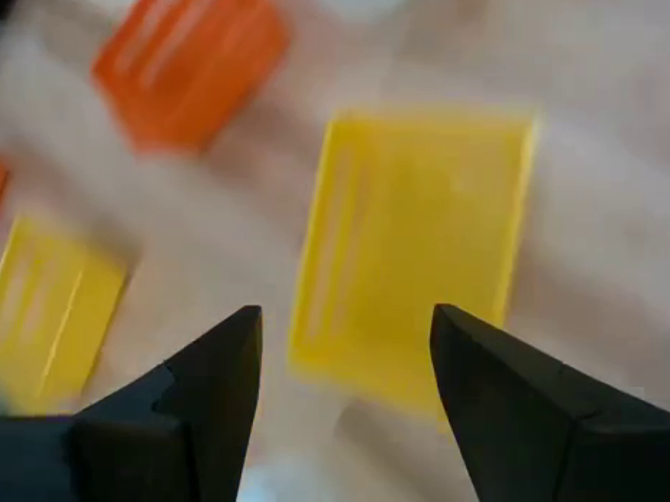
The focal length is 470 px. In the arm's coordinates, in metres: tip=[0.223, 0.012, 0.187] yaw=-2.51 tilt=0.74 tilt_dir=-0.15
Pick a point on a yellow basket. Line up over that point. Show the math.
Yellow basket: pixel (414, 243)
Where the gripper would land: (505, 318)
Error right in the image ≈ -0.052 m
Error up in the image ≈ 0.048 m
Image right, in the arm's axes = (cos(yaw), sin(yaw)) = (cos(-2.51), sin(-2.51)) = (-0.807, -0.590)
Image up, in the arm's axes = (-sin(yaw), cos(yaw)) = (0.590, -0.807)
Move = error right · image right + error up · image up = -0.052 · (-0.807, -0.590) + 0.048 · (0.590, -0.807) = (0.070, -0.008) m
Target = tip + move = (0.223, 0.012) + (0.070, -0.008) = (0.293, 0.004) m
Distance to move = √(0.070² + (-0.008)²) = 0.070 m
Lined up already (within 0.02 m)? 0.070 ≥ 0.02, so no
